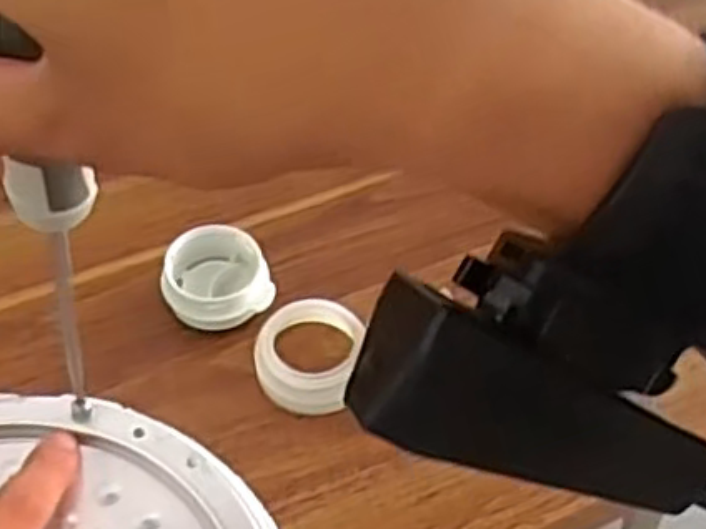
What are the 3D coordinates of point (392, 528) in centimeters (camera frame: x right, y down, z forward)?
(1.4, 9.3, 34.7)

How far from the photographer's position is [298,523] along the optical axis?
1.137ft

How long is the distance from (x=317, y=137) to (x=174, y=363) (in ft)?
0.79

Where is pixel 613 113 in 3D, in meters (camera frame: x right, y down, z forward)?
(0.040, -0.023, 0.149)

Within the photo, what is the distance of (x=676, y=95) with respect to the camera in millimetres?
152

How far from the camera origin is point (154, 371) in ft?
1.26

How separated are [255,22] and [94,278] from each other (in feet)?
0.90

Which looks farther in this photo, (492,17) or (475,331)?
(475,331)

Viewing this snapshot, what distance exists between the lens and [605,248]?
15.9 cm

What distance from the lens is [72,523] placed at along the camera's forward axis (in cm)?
33.1

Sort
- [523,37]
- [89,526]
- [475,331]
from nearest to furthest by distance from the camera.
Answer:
[523,37]
[475,331]
[89,526]

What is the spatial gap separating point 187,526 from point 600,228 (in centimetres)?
22.0

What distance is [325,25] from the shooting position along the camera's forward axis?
0.15 meters

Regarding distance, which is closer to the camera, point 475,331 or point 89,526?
point 475,331

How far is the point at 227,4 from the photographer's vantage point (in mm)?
158

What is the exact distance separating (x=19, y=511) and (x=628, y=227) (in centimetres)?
22.1

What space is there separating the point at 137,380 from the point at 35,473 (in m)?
0.07

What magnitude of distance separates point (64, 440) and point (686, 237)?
251 mm

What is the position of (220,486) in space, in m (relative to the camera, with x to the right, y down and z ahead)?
(-0.045, 0.075, 0.334)

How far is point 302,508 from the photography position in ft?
1.15

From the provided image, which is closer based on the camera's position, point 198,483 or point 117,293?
point 198,483

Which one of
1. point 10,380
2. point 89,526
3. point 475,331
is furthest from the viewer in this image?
point 10,380

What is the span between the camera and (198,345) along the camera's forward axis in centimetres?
39.4
